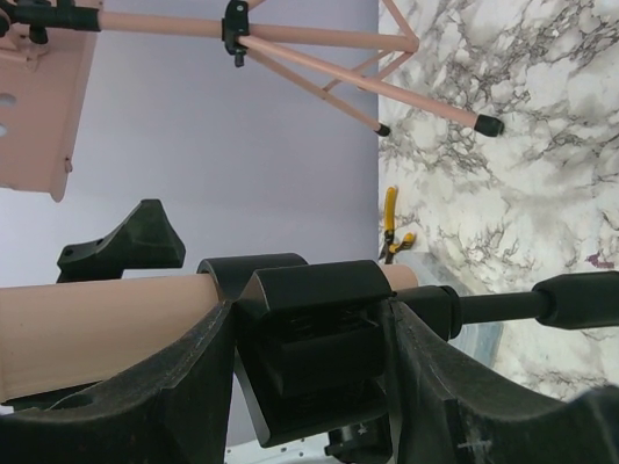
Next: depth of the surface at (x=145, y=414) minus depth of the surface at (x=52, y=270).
-73.4 centimetres.
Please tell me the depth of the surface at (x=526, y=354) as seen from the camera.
42.4 centimetres.
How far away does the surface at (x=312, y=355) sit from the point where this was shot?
12.8 centimetres.
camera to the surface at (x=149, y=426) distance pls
6.7 centimetres.
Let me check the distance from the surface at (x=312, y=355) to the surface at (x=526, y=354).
37.3 centimetres.
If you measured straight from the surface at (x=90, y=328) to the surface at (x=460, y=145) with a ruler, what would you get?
47.8 centimetres.
